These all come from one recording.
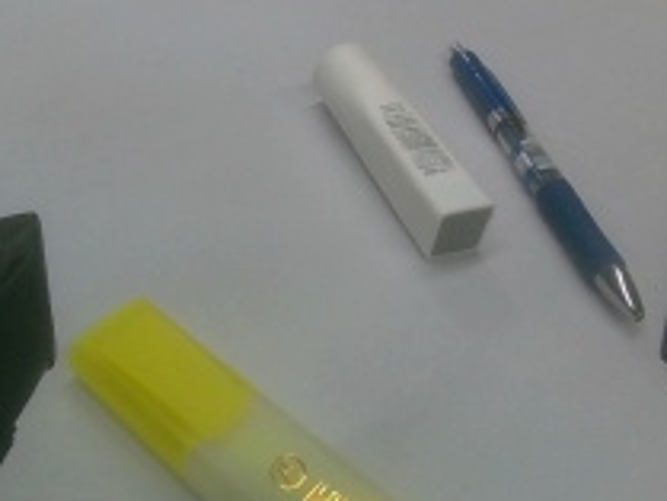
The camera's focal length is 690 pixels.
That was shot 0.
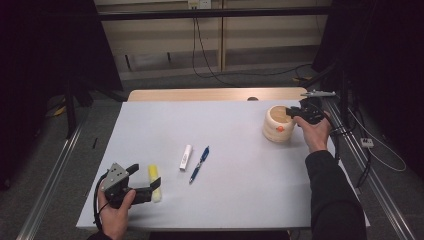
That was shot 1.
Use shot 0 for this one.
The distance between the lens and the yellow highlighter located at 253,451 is 142 mm.
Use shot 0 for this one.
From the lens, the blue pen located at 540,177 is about 230 mm away.
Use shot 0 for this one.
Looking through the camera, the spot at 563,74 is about 302 mm away.
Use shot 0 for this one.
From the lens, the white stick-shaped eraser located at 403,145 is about 214 mm away.
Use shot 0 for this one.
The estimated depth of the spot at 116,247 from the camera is 194 mm.
